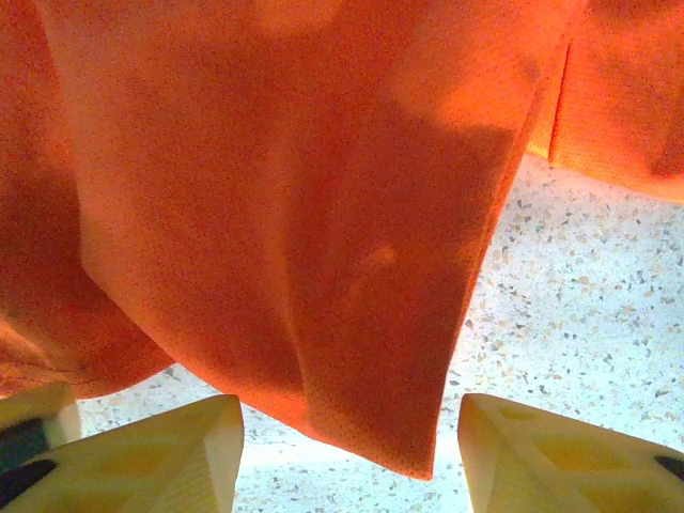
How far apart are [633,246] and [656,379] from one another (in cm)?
5.5

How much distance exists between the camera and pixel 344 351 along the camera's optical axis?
0.349 ft

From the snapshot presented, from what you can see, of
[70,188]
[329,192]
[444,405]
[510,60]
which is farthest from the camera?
[444,405]

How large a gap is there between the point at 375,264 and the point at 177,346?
2.64 inches

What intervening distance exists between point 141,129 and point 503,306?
13.9cm

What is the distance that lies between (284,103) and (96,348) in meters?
0.105

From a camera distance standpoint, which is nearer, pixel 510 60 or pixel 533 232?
pixel 510 60

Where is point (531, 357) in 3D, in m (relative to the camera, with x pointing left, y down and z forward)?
(-0.074, 0.038, 0.163)

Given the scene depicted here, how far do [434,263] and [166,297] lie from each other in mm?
79

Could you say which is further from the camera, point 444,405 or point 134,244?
point 444,405

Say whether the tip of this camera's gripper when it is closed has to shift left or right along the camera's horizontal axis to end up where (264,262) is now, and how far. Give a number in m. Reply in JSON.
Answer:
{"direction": "left", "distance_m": 0.024}

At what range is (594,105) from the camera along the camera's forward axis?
131 mm

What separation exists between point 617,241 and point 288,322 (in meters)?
0.129

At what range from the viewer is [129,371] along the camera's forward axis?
150 millimetres

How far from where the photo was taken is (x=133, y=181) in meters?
0.122

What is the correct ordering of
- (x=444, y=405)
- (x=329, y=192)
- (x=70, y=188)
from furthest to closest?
(x=444, y=405) → (x=70, y=188) → (x=329, y=192)

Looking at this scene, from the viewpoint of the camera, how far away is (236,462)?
0.091 m

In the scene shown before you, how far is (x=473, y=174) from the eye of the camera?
9.6cm

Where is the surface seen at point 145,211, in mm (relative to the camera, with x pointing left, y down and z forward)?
(58, -15, 122)

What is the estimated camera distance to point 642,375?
6.44 inches

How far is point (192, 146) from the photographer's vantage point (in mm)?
121

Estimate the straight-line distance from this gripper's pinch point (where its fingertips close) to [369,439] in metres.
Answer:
0.015

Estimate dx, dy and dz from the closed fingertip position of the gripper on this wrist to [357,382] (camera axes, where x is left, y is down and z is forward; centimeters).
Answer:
(-0.2, -0.4, 1.2)

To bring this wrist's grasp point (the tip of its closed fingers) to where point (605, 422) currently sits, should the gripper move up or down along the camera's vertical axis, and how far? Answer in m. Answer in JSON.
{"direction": "down", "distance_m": 0.030}

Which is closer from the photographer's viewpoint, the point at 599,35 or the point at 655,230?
the point at 599,35

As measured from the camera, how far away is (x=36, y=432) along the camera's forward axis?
0.101 meters

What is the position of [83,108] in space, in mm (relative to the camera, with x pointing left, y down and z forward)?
(77, -45, 123)
